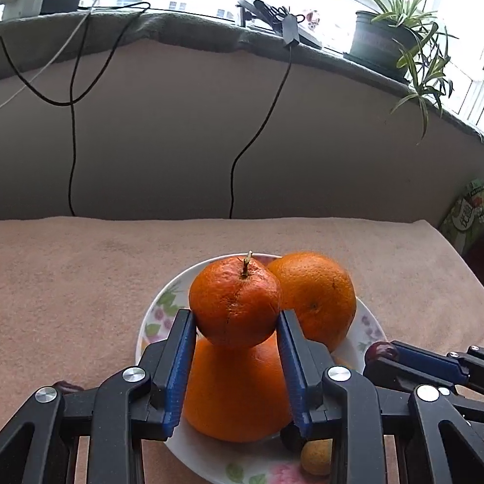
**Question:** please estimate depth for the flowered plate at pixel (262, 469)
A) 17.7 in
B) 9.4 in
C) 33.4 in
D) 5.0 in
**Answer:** D

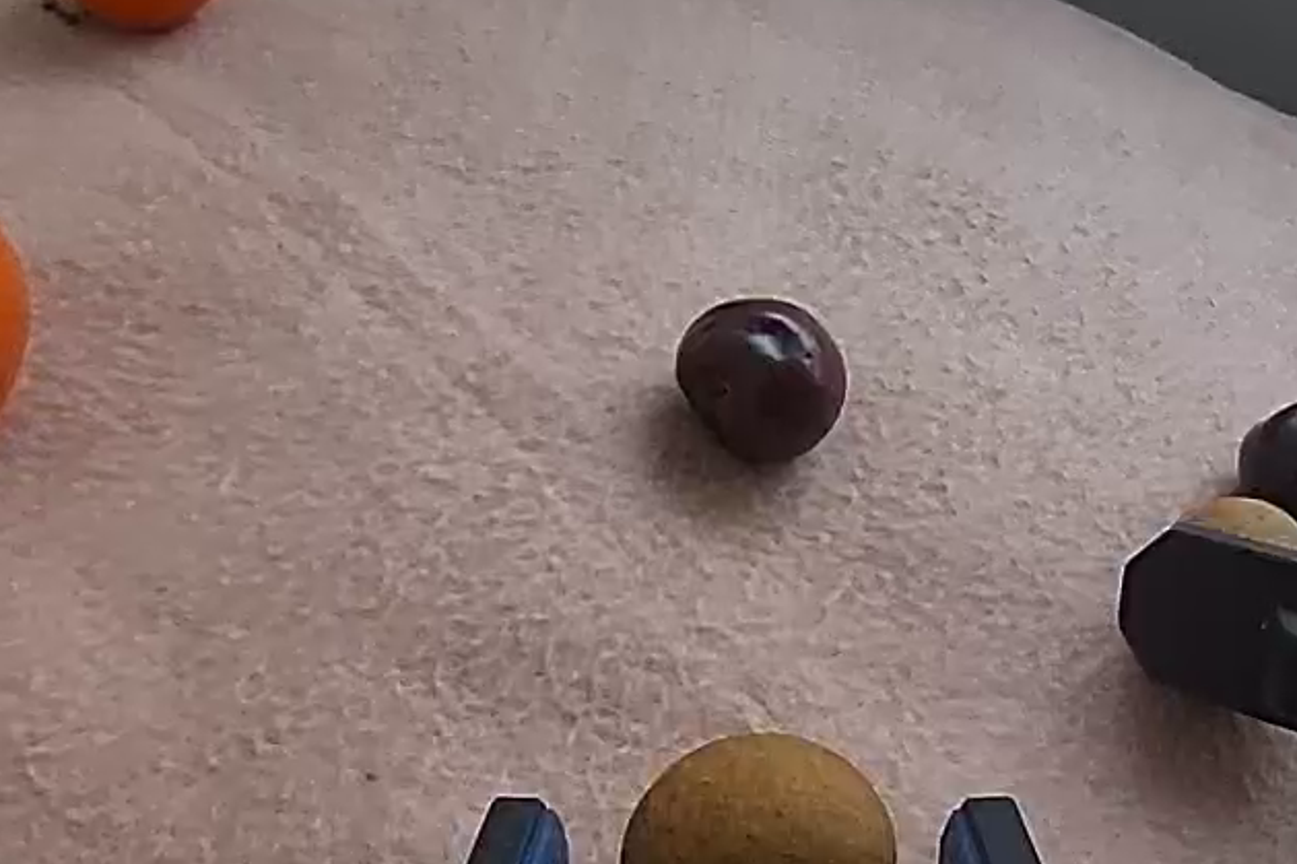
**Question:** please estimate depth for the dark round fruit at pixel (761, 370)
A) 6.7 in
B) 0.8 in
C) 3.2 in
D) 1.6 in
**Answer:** A

